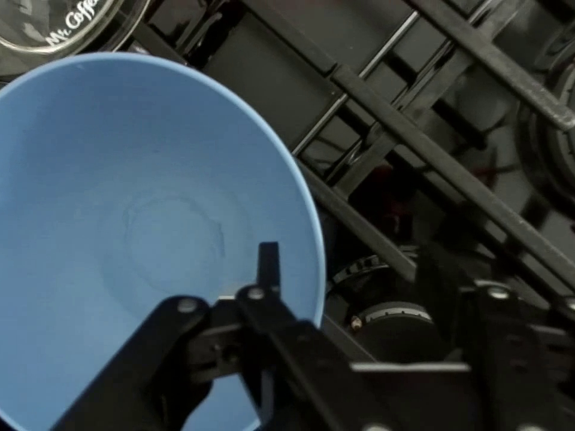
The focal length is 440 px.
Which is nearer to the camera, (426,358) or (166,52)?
(166,52)

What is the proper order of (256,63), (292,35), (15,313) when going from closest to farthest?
(15,313), (292,35), (256,63)

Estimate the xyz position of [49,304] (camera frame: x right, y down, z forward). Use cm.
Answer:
(-11.6, 4.4, 20.9)

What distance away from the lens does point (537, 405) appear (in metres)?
0.08

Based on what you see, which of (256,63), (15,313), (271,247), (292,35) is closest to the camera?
(271,247)

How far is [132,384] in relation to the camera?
0.09m

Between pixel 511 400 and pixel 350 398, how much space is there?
0.091 ft

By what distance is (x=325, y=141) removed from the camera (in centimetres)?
25.2

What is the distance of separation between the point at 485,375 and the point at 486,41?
6.85 inches

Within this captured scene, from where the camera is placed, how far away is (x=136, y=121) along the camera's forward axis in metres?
0.19

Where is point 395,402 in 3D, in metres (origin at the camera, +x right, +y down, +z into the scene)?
(0.021, 0.036, 0.086)

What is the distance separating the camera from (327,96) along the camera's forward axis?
246 millimetres

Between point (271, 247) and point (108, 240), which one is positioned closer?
point (271, 247)

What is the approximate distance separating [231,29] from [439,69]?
0.385 ft

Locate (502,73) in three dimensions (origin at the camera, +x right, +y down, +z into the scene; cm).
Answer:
(10.0, -6.7, 21.1)

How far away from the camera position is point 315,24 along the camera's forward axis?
25.3 centimetres

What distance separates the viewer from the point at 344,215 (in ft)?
0.75

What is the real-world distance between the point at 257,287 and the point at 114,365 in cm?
4.6

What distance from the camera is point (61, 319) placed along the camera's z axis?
0.693 feet

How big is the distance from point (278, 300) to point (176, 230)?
0.415ft

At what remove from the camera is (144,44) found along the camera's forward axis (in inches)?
9.23

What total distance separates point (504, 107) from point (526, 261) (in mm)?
90

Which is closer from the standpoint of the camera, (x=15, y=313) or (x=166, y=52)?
(x=15, y=313)
